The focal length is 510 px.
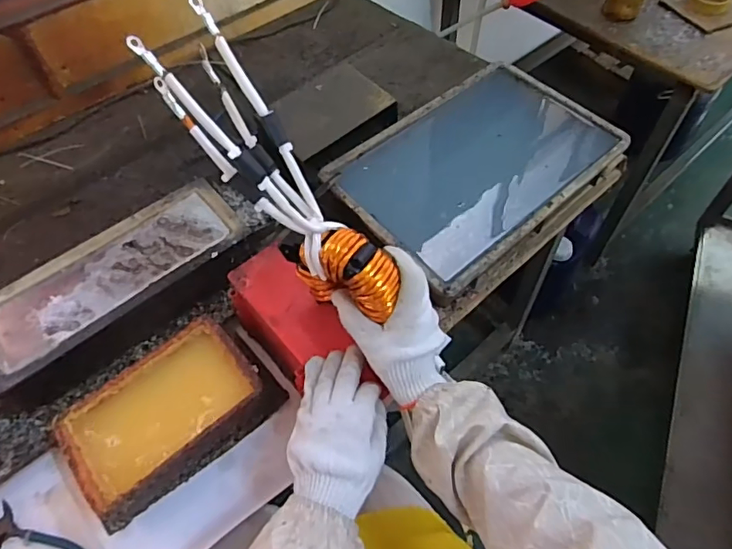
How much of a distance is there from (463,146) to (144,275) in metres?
0.531

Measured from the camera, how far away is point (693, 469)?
1.201 meters

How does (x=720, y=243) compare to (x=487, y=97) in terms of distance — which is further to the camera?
(x=720, y=243)

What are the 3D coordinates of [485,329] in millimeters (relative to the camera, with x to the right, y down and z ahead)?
(356, 155, 1531)

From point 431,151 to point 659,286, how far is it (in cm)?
106.5

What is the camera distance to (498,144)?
848mm

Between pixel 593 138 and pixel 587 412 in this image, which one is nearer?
pixel 593 138

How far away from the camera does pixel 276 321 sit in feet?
1.998

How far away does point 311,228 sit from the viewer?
0.497 m

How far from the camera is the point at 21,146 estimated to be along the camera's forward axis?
3.230 ft

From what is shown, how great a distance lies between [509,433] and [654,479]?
3.250 ft

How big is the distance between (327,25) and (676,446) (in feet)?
4.195

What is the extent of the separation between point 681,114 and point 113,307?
1.201 meters

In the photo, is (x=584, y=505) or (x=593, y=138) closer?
(x=584, y=505)

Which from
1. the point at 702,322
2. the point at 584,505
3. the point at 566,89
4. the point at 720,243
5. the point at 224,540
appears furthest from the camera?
the point at 566,89

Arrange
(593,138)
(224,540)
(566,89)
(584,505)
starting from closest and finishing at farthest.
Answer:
(584,505)
(224,540)
(593,138)
(566,89)

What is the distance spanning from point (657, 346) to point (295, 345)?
3.940ft

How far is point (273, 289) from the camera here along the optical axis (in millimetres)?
630

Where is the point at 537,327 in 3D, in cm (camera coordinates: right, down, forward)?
(51.7, 15.1, 154.9)

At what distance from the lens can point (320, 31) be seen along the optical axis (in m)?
1.126

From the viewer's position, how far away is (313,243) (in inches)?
19.81

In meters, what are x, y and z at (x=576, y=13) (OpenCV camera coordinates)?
(0.513, -0.635, 1.166)

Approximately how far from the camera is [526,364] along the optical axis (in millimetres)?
1507
